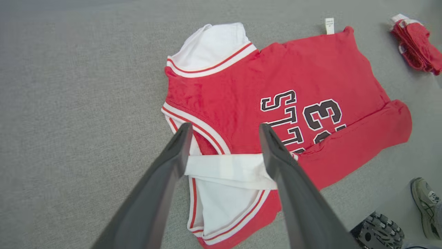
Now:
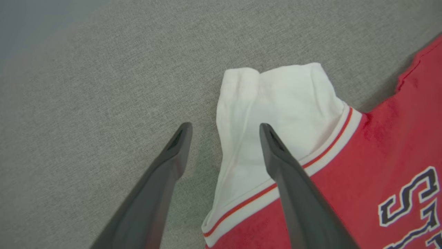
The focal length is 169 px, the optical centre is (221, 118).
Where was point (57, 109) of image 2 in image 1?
[99, 53]
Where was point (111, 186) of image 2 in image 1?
[128, 105]
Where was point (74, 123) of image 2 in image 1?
[110, 63]
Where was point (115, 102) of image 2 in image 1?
[142, 58]
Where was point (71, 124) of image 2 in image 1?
[108, 64]
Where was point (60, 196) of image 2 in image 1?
[86, 106]
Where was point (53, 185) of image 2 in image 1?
[82, 98]
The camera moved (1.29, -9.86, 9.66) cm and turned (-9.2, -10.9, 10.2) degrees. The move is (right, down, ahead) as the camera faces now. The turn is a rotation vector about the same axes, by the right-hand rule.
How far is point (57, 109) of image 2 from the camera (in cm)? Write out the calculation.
Same point in image 1: (99, 53)
Lens distortion: too large to triangulate
Depth: about 16.2 cm
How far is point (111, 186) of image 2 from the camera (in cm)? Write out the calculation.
Same point in image 1: (128, 105)
Lens distortion: small
With the camera's turn undone = (128, 105) rotated by (9.2, 10.9, -10.2) degrees = (162, 92)
Parallax in y = 92 - 186 = -94 px
Pixels from centre = 92 - 118 = -26 px
Depth = (focal length * move down - pixels from centre * move ahead) / parallax = (169 * (-9.86) - (-26) * 9.66) / (-94) = (-1666.34 - (-251.16)) / (-94) = -1415.18 / (-94) = 15.1 cm
